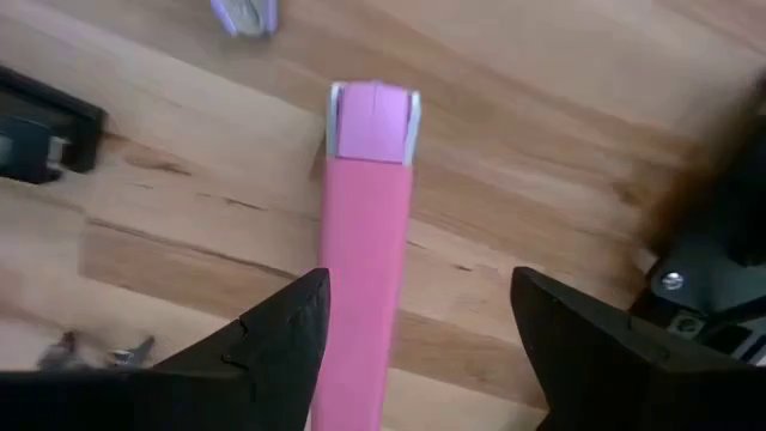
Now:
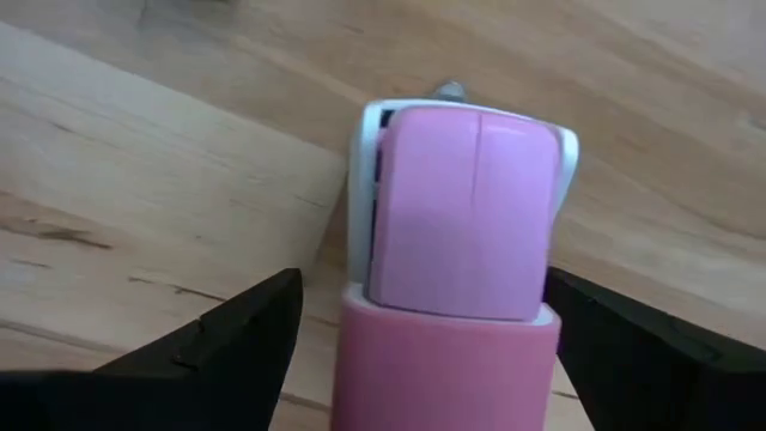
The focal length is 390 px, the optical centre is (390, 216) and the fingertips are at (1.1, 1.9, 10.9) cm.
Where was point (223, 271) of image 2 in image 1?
[256, 188]
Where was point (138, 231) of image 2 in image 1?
[208, 163]
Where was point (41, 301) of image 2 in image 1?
[145, 211]
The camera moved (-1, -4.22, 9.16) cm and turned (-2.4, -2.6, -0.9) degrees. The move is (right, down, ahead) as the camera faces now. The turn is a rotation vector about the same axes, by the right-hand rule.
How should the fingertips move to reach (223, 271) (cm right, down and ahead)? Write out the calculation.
Match in image 1: (256, 188)
Lens distortion: small
Without the rotation = (256, 188) rotated by (2.4, 2.6, 0.9) degrees = (276, 170)
Disparity in y = 170 - 271 = -101 px
Pixels from centre = 170 - 216 = -46 px
Depth = (focal length × move down - pixels from centre × move ahead) / disparity = (390 × (-4.22) - (-46) × 9.16) / (-101) = (-1645.8 - (-421.36)) / (-101) = -1224.44 / (-101) = 12.1 cm
Right of the camera = (x - centre x) × depth / focal length = (223 - 390) × 12.1 / 390 = -5.2 cm
Down from the camera = (y - centre y) × depth / focal length = (271 - 216) × 12.1 / 390 = 1.7 cm
From the fingertips = (right, down, depth) - fingertips = (-5.2, 1.7, 12.1) - (1.1, 1.9, 10.9) = (-6.3, -0.2, 1.2) cm
Between the fingers? no
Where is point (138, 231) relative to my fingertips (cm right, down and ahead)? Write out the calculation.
Match in image 1: (208, 163)
Lens distortion: small
Without the rotation = (208, 163) rotated by (2.4, 2.6, 0.9) degrees = (229, 145)
Disparity in x = 229 - 138 = 91 px
Pixels from centre = 229 - 390 = -161 px
Depth = (focal length × move right - pixels from centre × move ahead) / disparity = (390 × (-1) - (-161) × 9.16) / 91 = (-390 - (-1474.76)) / 91 = 1084.76 / 91 = 11.9 cm
Right of the camera = (x - centre x) × depth / focal length = (138 - 390) × 11.9 / 390 = -7.7 cm
Down from the camera = (y - centre y) × depth / focal length = (231 - 216) × 11.9 / 390 = 0.5 cm
From the fingertips = (right, down, depth) - fingertips = (-7.7, 0.5, 11.9) - (1.1, 1.9, 10.9) = (-8.8, -1.4, 1.0) cm
Between the fingers? no
